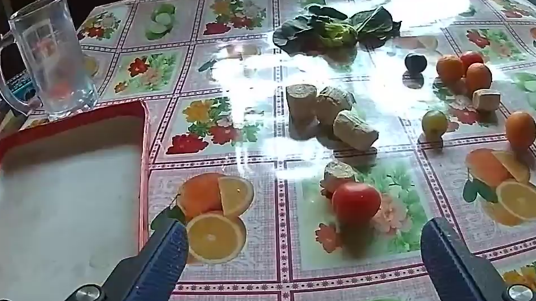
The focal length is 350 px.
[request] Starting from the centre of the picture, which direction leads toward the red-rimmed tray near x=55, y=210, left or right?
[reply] left
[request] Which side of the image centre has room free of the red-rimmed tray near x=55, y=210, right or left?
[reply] right
